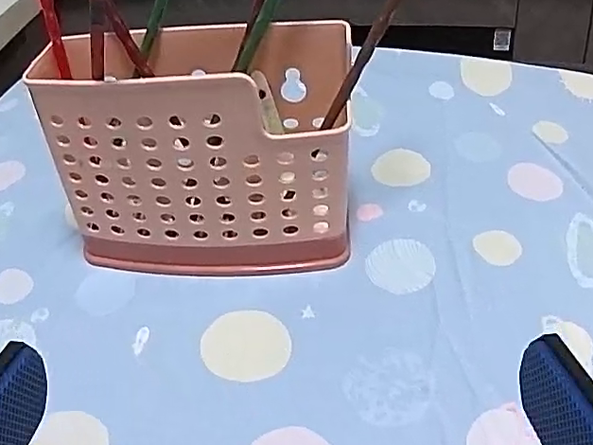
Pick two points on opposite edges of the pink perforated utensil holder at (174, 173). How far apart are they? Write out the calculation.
Actual span ≈ 15.9 cm
Edge pixels: (186, 28), (195, 274)
Span in pixels = √((195 - 186)² + (274 - 28)²) = 246 px
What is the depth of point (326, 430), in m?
0.290
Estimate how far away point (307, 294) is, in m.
0.364
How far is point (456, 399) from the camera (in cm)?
29.7
